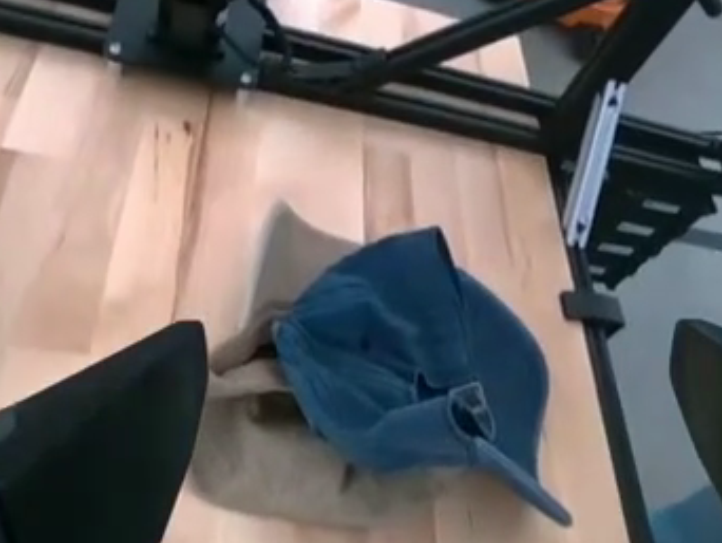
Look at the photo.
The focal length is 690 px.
Is the tan hat near 256,436 less than 60 cm from the gripper's fingertips? Answer: Yes
How much approach distance remains between the fingertips and the blue hat near 408,368? Answer in centimeters. Tell me briefly. Answer: About 30.4 cm.
How far vertically does the blue hat near 408,368 sit from the gripper's forward line, in the gripper's own frame? Answer in centimeters. Tell me briefly. Answer: Around 18.4 cm down, I think.
